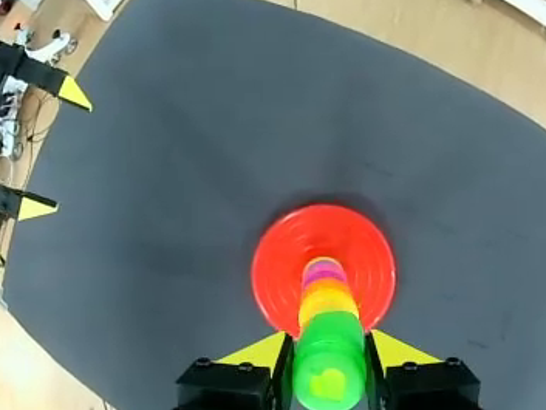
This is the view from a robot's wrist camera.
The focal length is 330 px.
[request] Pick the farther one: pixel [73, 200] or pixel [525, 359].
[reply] pixel [73, 200]
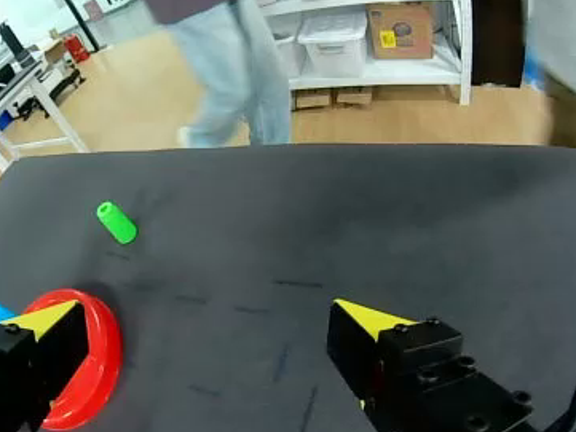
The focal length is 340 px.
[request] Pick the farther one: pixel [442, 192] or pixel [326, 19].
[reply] pixel [326, 19]
